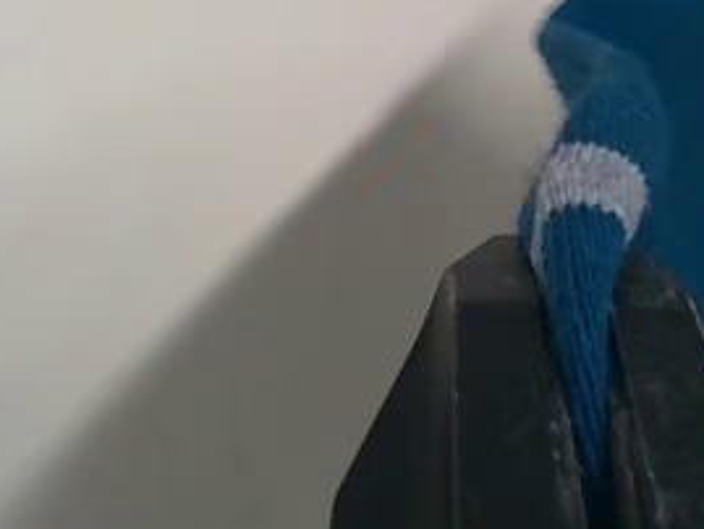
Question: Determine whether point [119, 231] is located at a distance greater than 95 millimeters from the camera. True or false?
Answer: true

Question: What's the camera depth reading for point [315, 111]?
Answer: 243 millimeters

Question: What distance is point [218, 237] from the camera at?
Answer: 210 millimeters

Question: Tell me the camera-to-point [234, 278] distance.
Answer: 207 millimeters

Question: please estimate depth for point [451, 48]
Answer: 282 millimeters

